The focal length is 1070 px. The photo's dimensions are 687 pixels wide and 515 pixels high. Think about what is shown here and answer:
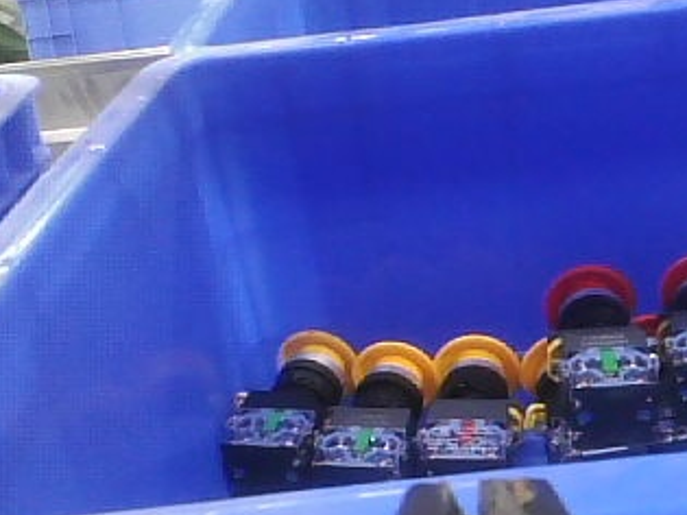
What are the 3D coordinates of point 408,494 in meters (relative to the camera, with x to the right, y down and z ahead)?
(0.007, 0.026, 0.117)

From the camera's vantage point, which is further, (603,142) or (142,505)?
(603,142)

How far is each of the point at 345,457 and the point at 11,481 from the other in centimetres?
16.4

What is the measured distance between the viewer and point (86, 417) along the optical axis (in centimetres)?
31.2

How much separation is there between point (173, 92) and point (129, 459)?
163 mm

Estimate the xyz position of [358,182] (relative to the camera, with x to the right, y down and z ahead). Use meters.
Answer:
(0.007, -0.033, 0.470)

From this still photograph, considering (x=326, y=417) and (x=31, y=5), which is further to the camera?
(x=31, y=5)

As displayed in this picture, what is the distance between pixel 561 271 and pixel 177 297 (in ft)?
0.57

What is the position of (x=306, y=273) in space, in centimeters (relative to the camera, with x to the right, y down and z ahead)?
(-1.7, 0.8, 49.0)

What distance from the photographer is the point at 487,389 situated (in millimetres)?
434

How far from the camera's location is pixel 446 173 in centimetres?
46.5

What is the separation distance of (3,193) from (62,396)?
140mm

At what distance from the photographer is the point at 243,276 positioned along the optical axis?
48.4 centimetres

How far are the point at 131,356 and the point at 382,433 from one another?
0.11m

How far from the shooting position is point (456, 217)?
1.549 ft

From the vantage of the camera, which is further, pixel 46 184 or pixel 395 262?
pixel 395 262

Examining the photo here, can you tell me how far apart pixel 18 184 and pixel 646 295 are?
269 mm

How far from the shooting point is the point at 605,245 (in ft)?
1.54

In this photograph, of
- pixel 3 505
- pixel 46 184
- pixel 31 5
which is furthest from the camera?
pixel 31 5

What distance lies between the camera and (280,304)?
19.55 inches

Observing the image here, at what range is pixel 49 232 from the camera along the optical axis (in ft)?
1.01

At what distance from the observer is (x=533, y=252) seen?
0.47 metres

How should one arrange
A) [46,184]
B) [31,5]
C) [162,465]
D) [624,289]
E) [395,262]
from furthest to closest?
[31,5]
[395,262]
[624,289]
[162,465]
[46,184]
